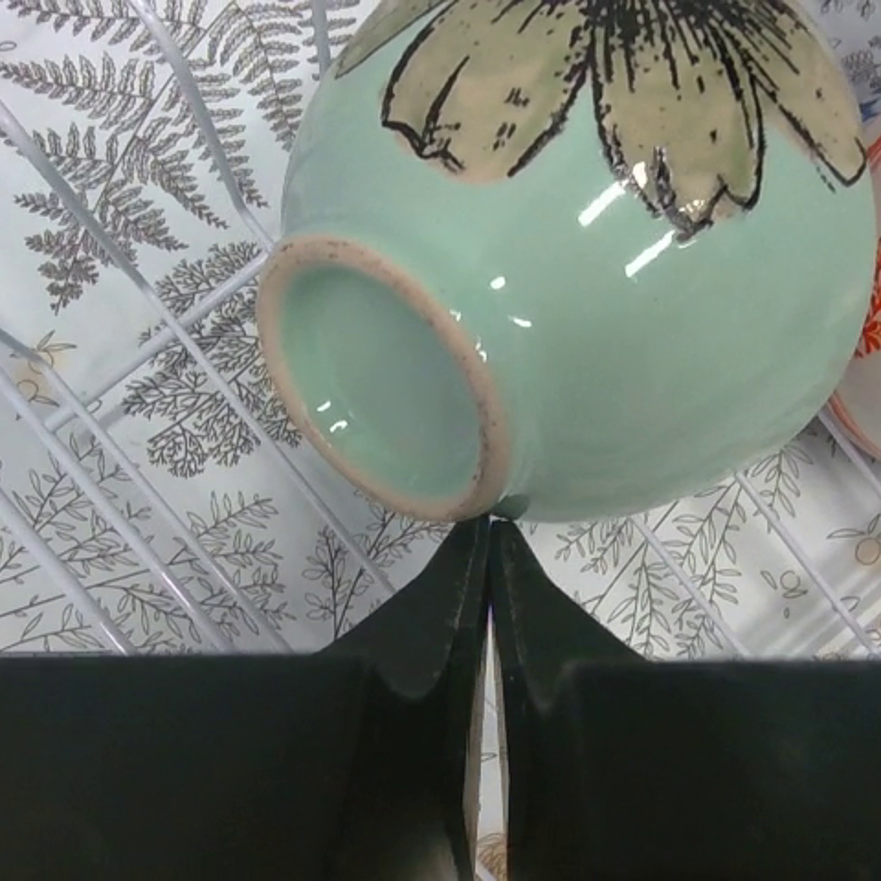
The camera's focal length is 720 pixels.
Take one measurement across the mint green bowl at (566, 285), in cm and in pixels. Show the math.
True size ≈ 9.8 cm
Edges: (270, 260), (872, 260)
Apparent size = 872 − 270 = 602 px
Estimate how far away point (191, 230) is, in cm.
20.3
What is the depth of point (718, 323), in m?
0.11
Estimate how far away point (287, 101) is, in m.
0.20
